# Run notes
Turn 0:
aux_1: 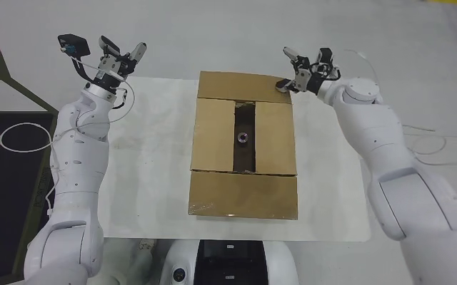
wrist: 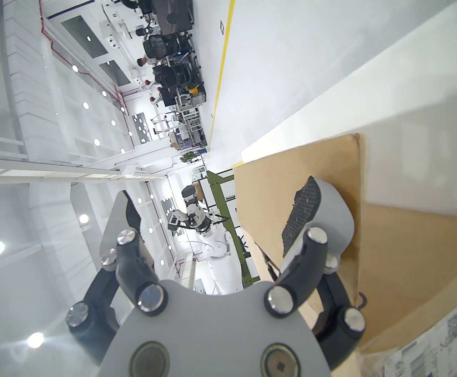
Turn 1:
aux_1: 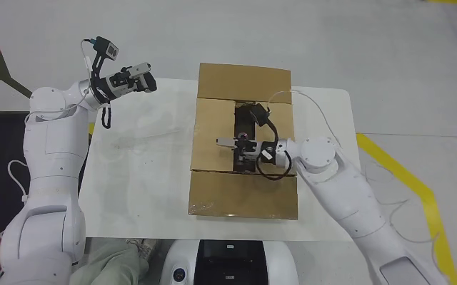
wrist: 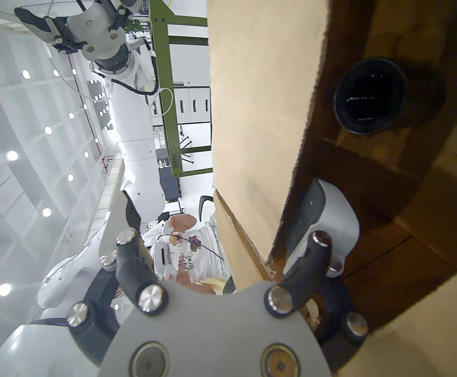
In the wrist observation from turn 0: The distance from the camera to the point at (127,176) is 20.8 feet.
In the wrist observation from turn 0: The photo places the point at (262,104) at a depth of 5.0 feet.
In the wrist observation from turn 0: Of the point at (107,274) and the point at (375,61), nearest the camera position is the point at (107,274).
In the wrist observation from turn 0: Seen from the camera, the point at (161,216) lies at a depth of 24.6 feet.
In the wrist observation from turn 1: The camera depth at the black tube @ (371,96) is 0.4 feet.
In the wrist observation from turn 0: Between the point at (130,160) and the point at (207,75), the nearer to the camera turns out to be the point at (207,75).
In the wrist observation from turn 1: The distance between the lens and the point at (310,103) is 0.2 feet.
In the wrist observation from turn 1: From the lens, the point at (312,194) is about 0.3 feet away.
